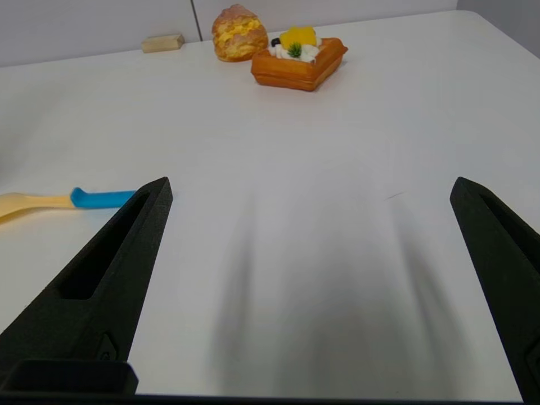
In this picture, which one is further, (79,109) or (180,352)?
(79,109)

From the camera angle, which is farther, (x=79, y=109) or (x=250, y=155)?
(x=79, y=109)

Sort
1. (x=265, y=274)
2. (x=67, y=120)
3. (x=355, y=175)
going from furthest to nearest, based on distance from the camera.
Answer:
(x=67, y=120) > (x=355, y=175) > (x=265, y=274)

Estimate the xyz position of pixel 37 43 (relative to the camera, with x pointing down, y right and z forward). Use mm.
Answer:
(-248, -361, 568)

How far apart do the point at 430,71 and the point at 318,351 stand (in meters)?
0.364

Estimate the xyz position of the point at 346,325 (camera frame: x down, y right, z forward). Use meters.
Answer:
(0.071, 0.044, 0.207)

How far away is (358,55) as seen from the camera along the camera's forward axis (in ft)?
1.565

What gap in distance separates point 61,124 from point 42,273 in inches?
8.99

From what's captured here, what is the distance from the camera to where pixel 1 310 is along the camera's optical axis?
0.774 ft

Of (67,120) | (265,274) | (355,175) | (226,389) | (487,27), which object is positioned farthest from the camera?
(487,27)

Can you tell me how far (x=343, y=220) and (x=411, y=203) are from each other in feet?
0.178

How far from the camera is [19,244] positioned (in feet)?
0.916

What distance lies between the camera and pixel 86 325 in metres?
0.074

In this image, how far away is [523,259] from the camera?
0.092 meters

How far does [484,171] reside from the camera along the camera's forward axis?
289 mm

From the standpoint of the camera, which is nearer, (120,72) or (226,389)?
(226,389)

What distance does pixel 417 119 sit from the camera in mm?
353

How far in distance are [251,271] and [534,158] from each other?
25.2 cm

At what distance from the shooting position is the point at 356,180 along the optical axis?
29.6cm

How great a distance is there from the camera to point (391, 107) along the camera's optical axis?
0.373 metres

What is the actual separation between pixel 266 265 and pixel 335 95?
0.240m

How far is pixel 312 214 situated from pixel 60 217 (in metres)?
0.204

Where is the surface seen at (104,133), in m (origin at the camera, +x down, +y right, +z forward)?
(-0.075, -0.178, 0.394)
